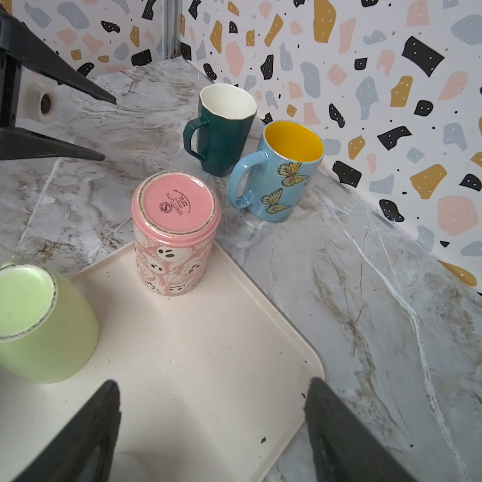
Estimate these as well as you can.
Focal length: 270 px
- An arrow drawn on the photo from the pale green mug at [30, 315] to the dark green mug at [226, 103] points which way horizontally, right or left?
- Right
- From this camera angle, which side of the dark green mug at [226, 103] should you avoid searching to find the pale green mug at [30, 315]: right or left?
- Right
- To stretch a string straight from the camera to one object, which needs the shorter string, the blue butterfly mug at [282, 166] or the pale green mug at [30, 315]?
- The pale green mug
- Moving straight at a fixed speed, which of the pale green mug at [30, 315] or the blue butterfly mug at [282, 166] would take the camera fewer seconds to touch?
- The pale green mug
